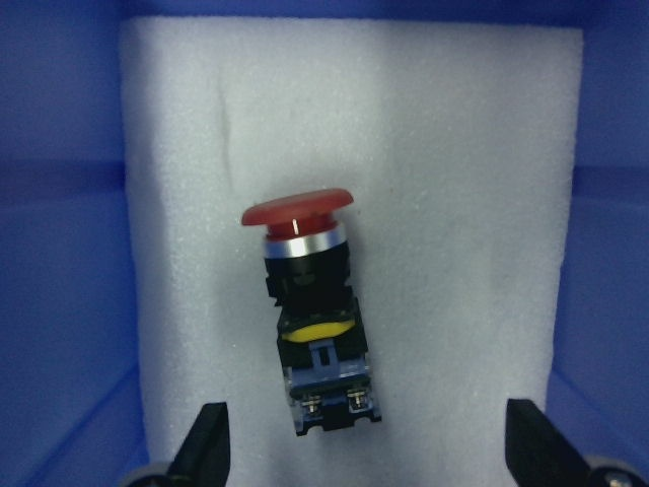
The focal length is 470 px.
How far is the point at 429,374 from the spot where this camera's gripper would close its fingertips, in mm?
44

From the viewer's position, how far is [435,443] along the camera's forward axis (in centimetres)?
19.7

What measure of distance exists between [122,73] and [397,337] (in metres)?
0.146

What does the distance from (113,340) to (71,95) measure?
8.5cm

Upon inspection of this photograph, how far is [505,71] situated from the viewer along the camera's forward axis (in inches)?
6.87

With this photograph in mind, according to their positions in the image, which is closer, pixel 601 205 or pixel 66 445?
pixel 66 445

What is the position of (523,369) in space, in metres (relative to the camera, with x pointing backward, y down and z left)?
(-0.192, 0.051, -0.080)

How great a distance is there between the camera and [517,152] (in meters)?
0.179

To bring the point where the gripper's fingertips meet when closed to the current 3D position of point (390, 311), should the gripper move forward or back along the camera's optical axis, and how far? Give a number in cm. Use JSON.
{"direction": "forward", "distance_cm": 2.8}

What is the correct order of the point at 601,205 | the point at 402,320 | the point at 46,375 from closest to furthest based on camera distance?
the point at 46,375, the point at 601,205, the point at 402,320

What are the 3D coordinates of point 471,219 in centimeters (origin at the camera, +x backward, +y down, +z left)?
(-18.2, -1.0, -5.6)

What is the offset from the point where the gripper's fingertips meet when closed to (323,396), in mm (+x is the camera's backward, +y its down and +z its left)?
(-1, -6, 14)

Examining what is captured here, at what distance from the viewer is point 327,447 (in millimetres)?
197

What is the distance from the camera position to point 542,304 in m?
0.188

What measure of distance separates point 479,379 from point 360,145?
0.106m

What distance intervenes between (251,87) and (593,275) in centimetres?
14.1

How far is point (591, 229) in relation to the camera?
6.64 inches

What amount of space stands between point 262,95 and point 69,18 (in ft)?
0.213

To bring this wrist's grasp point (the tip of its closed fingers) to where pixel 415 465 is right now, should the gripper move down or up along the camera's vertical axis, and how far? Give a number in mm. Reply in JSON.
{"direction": "down", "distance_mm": 35}

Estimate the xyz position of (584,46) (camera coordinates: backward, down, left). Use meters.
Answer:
(-0.173, -0.074, -0.095)

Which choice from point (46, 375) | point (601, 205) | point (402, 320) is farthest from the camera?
point (402, 320)

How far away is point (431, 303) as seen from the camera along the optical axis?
0.188 m

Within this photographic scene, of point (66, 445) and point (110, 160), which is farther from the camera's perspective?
point (110, 160)

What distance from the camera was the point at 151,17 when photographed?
0.172 m

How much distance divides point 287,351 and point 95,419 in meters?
0.069

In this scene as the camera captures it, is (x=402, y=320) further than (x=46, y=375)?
Yes

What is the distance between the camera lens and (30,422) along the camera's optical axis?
5.00 inches
